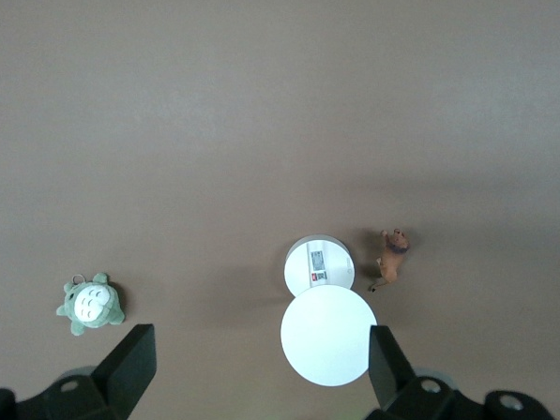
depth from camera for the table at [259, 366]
0.689 metres
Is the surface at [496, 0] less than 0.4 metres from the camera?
no
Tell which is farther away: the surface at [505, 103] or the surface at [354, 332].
the surface at [505, 103]
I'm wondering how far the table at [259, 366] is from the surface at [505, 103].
0.627 metres
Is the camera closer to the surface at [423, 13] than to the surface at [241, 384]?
yes
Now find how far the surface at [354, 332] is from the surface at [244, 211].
0.288 metres
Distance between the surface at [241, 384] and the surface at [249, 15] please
0.659 metres
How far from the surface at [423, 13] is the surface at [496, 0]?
0.111 metres
